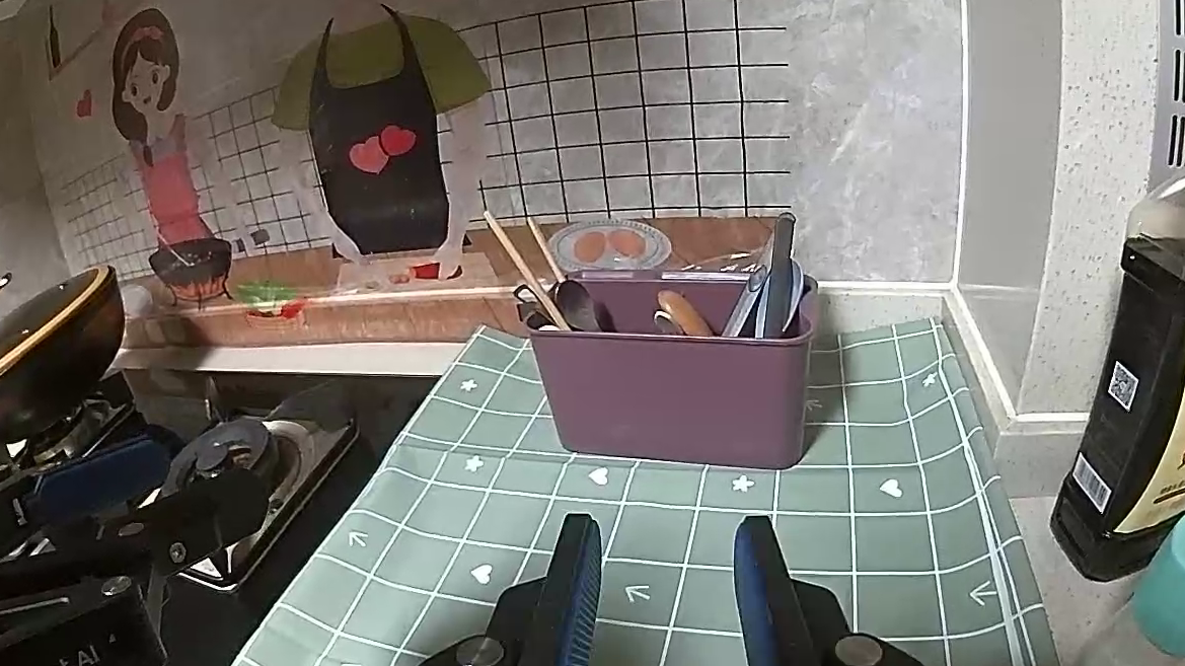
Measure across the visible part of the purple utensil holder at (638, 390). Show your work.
Real size ~ 17.8 cm
Edges: (535, 354), (807, 377)
Size in the image = sqrt((807 - 535)**2 + (377 - 354)**2) = 273 px
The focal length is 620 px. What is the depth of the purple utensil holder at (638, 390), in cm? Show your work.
Distance from the camera = focal length * real size / size in the image = 620 * 17.8 / 273 = 40.4 cm
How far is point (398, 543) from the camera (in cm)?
38.1
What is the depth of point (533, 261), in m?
0.576
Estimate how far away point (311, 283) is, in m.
0.641
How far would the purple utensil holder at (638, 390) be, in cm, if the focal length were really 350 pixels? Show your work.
Distance from the camera = focal length * real size / size in the image = 350 * 17.8 / 273 = 22.8 cm
